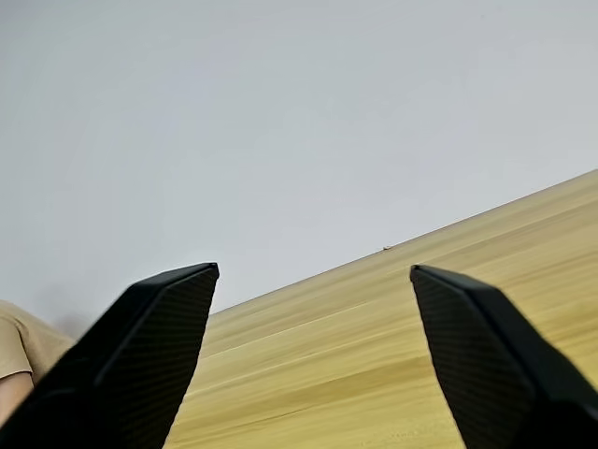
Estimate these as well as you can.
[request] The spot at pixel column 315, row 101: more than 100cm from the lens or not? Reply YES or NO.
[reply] NO
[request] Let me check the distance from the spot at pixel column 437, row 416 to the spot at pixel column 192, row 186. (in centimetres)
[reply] about 68cm
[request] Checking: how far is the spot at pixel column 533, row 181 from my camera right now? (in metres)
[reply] about 0.60m
